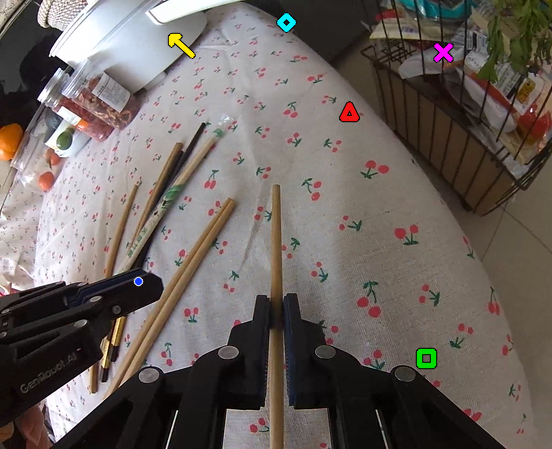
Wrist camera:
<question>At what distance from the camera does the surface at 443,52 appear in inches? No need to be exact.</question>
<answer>7 inches</answer>
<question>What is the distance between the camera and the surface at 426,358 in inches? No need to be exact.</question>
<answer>4 inches</answer>
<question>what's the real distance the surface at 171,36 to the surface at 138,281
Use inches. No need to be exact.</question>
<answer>13 inches</answer>
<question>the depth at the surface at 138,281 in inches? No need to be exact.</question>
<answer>5 inches</answer>
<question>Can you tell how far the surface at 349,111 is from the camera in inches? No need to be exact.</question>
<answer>7 inches</answer>
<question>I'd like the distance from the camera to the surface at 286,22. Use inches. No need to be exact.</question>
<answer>16 inches</answer>
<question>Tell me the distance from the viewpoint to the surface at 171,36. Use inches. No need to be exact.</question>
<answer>10 inches</answer>
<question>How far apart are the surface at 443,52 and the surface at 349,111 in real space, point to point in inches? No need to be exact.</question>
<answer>6 inches</answer>
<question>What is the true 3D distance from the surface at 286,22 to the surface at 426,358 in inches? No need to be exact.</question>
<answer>23 inches</answer>
